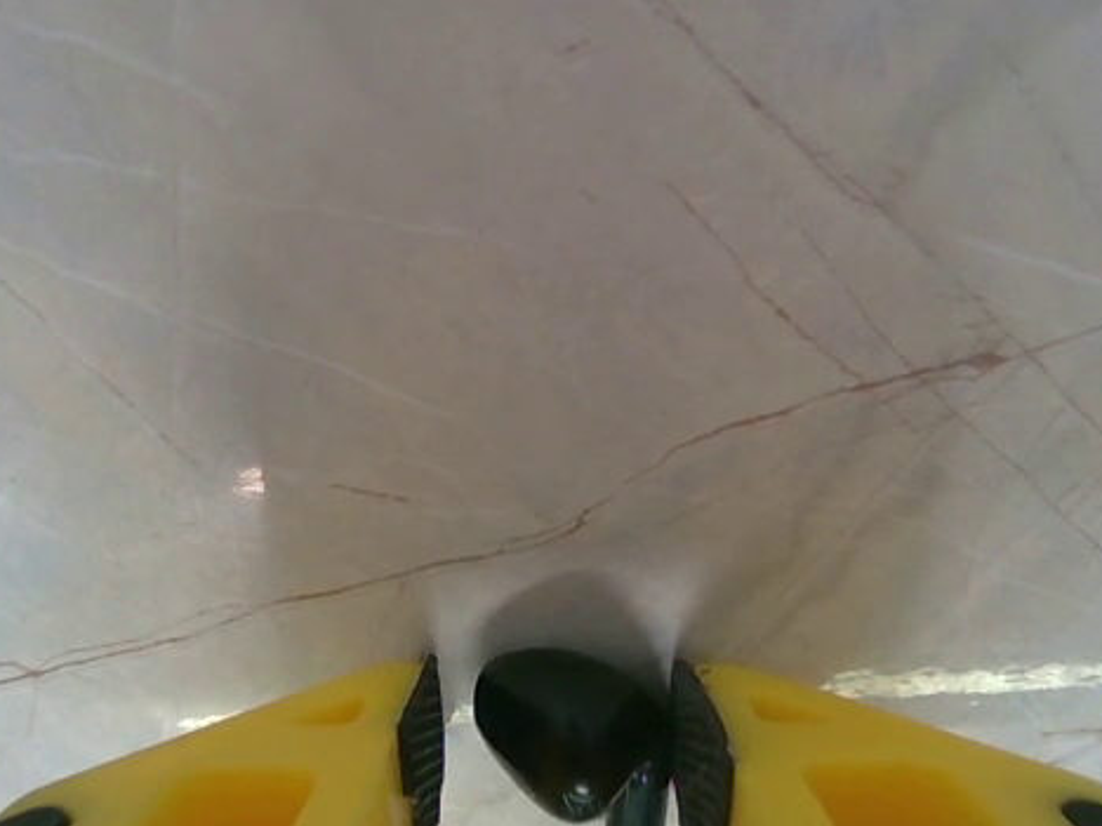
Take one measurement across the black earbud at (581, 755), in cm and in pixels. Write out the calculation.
Physical size ≈ 1.5 cm
Edge pixels: (537, 803), (646, 686)
Apparent size = √((646 − 537)² + (803 − 686)²) = 160 px
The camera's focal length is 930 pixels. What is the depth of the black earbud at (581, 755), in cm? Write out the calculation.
Depth = focal length × physical size ÷ apparent size = 930 × 1.5 ÷ 160 = 8.7 cm
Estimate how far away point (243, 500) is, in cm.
8.3
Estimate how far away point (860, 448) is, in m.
0.077
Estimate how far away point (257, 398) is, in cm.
7.8
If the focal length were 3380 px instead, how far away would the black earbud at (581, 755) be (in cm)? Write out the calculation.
Depth = focal length × physical size ÷ apparent size = 3380 × 1.5 ÷ 160 = 31.7 cm
